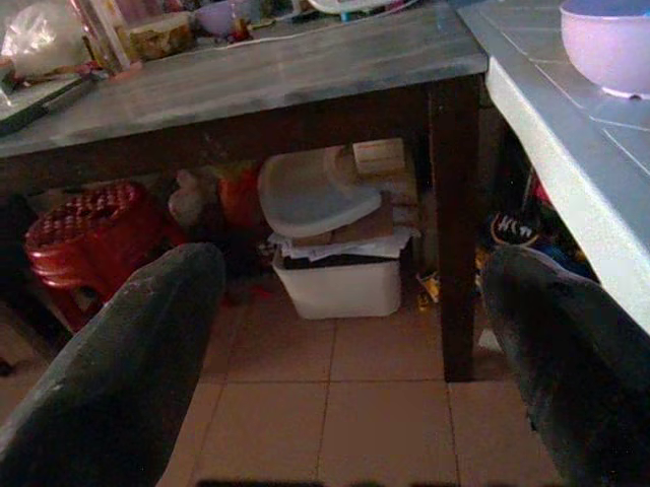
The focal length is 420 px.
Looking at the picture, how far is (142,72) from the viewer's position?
2.639ft

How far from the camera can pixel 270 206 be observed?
1.068m

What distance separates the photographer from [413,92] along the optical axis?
500 millimetres

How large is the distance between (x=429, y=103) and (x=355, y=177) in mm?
581

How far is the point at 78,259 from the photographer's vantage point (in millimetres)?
852

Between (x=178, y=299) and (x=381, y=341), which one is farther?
(x=381, y=341)

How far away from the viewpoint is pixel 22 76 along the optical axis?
85.1cm

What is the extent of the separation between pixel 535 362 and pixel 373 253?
859mm

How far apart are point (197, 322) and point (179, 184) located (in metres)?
1.199

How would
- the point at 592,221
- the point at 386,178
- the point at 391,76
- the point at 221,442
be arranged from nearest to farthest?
the point at 592,221, the point at 391,76, the point at 221,442, the point at 386,178

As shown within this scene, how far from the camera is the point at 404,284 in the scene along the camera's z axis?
43.68 inches

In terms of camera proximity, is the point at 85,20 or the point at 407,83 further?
the point at 85,20

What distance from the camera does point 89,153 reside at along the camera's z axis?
0.604 m

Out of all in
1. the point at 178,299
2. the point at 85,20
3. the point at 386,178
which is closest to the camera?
the point at 178,299

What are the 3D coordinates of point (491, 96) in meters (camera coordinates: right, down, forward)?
(0.178, -0.161, 0.454)

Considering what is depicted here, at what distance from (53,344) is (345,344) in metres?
0.723

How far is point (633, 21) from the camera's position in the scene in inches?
10.16

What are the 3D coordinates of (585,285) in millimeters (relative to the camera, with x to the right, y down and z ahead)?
(47, 8, 75)

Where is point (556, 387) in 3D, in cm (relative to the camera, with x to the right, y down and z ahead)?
(4.0, 2.5, 7.2)

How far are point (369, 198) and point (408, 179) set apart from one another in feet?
0.430

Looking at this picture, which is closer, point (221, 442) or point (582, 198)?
point (582, 198)

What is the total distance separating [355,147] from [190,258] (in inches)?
39.59

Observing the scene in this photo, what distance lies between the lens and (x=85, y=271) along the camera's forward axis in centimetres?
86.2
